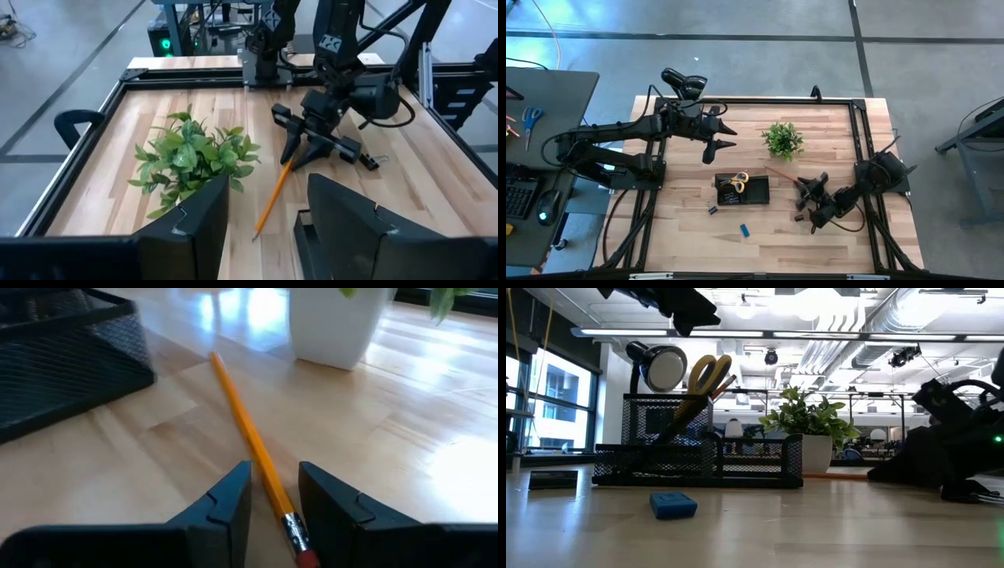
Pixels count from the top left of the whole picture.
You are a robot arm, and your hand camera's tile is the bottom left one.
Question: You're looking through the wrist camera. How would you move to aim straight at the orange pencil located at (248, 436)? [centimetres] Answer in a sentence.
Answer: Pointing the fingers straight at the orange pencil located at (248, 436) calls for a shift of 1.3 cm left and 0.3 cm up.

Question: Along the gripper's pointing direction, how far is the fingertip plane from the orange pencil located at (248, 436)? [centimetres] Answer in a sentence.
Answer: The forward distance from the fingertips along the tool axis to the orange pencil located at (248, 436) is 3.3 cm.

